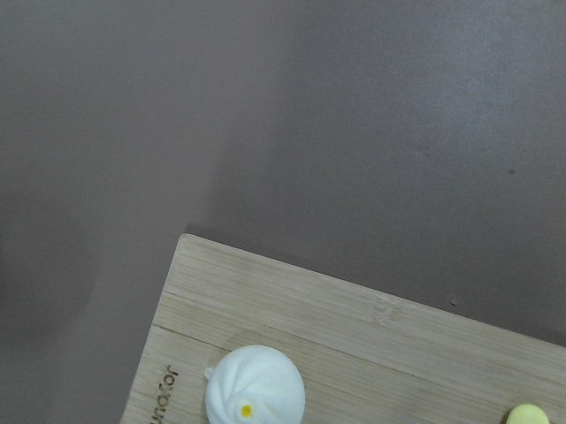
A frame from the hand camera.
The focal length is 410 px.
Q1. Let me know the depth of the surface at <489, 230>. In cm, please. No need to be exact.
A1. 27 cm.

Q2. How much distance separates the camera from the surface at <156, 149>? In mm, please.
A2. 314 mm.

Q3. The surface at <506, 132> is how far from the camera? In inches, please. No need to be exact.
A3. 11 in.

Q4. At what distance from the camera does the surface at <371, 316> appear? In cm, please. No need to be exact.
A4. 26 cm.

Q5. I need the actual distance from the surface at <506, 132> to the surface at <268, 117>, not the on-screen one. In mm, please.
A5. 166 mm.

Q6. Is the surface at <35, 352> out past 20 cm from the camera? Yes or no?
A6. Yes.

